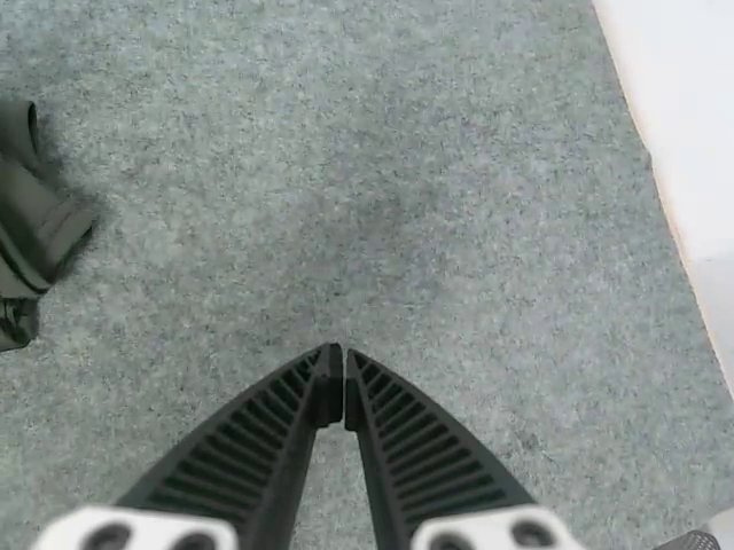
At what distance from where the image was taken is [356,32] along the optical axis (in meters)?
0.39

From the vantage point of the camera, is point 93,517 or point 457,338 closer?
point 93,517

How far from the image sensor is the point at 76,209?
30.8 cm

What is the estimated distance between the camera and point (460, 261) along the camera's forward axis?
38.1cm

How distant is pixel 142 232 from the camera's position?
1.039 feet

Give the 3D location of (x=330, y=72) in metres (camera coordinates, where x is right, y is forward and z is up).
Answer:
(-0.035, 0.380, 0.149)

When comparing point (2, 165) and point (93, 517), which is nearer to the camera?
point (93, 517)

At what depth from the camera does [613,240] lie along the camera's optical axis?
0.43 meters

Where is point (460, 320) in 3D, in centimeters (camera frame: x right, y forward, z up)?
(5.9, 37.2, -3.2)

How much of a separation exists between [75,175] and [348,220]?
169 mm

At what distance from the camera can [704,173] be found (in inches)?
16.61

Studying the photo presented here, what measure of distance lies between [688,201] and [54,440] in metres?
0.49

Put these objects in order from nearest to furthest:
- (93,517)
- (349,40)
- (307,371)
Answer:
(93,517) → (307,371) → (349,40)

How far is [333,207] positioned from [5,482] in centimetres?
24.4

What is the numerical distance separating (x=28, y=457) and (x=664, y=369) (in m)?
0.44

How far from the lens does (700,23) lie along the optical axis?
1.309 feet

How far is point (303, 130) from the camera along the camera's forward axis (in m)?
0.36
